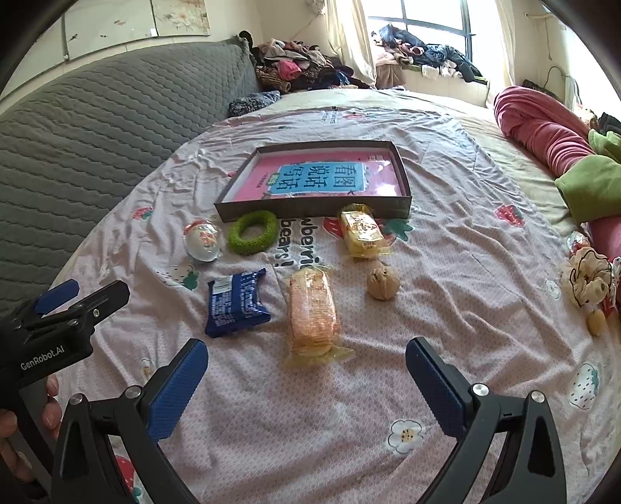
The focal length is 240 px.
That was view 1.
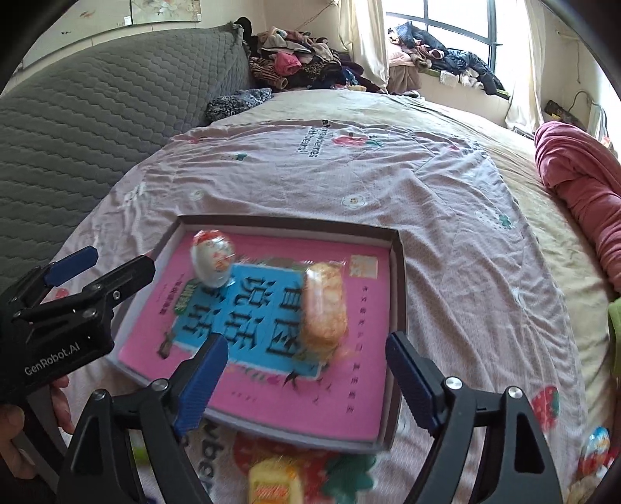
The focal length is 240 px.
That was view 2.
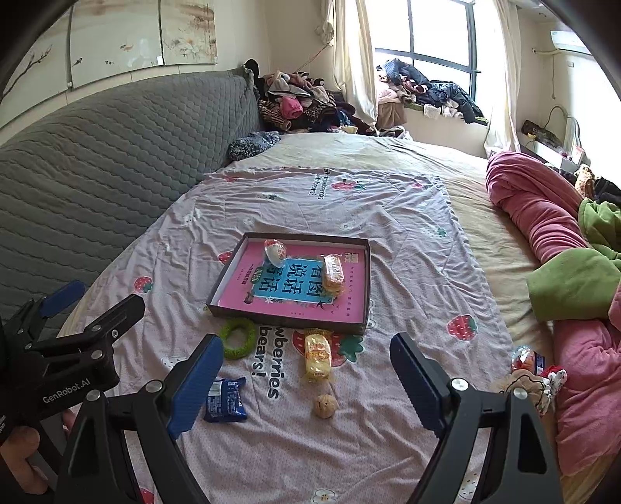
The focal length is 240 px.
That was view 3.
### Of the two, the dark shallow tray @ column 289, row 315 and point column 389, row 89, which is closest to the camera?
dark shallow tray @ column 289, row 315

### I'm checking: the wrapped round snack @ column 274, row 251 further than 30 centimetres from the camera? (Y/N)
Y

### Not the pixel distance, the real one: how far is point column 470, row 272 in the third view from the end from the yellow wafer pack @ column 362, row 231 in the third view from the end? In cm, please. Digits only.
14.0

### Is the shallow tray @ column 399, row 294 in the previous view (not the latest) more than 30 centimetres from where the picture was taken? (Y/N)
N

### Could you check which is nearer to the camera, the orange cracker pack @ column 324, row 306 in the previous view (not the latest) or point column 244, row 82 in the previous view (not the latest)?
orange cracker pack @ column 324, row 306 in the previous view (not the latest)

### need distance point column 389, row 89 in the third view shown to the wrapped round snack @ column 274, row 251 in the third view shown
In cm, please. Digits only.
257.9

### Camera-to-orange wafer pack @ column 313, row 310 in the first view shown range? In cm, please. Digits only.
19.4

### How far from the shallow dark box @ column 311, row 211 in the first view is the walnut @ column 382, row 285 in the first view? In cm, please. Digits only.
17.6

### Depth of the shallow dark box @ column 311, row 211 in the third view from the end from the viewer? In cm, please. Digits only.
34.2

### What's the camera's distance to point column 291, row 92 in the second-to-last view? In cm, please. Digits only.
110.6

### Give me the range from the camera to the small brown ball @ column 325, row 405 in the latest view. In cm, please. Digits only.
28.9

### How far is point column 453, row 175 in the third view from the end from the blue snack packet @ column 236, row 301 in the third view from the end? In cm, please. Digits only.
44.3

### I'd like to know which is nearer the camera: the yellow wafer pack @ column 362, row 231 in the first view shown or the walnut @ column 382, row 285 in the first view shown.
walnut

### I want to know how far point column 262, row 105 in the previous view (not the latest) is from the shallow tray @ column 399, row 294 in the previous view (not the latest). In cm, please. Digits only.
111.1

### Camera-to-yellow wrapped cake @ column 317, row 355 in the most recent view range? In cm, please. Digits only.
35.2

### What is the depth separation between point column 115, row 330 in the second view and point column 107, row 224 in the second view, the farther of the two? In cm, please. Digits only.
17.1

